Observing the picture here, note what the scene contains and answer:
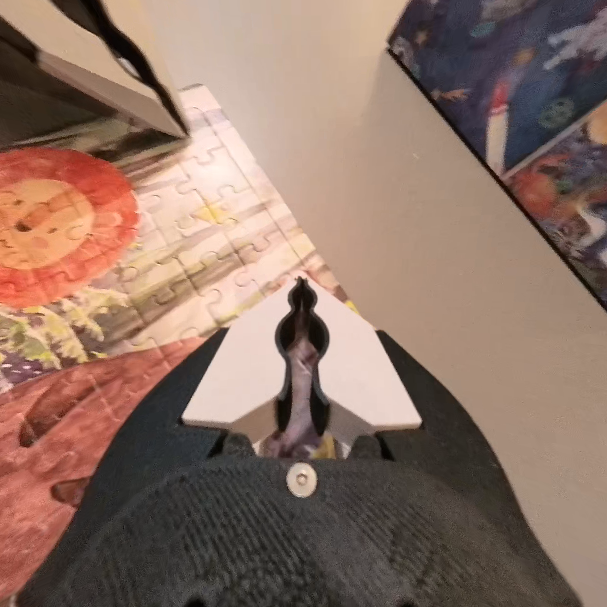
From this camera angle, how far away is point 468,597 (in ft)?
0.12

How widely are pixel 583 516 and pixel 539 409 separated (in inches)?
2.60

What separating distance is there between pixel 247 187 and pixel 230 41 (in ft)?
0.40

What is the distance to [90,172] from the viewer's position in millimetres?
147

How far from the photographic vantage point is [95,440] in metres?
0.12

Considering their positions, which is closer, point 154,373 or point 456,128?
point 154,373

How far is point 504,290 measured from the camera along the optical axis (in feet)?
0.61

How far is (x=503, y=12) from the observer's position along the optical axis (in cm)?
16.4

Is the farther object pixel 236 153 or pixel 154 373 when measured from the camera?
pixel 236 153

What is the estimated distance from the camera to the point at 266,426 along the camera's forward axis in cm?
7.1

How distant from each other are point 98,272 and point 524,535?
18.5 cm

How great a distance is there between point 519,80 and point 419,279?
15.1 centimetres

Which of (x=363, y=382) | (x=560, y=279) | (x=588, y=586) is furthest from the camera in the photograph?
(x=560, y=279)

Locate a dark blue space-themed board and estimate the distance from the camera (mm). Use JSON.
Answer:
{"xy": [512, 92], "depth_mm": 178}

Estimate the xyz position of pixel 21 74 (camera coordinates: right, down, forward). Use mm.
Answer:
(-168, -136, 152)

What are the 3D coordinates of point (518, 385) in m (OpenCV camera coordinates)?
(0.145, 0.055, 0.171)

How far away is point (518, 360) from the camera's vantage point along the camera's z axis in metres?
0.18

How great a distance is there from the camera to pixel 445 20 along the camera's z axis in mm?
183
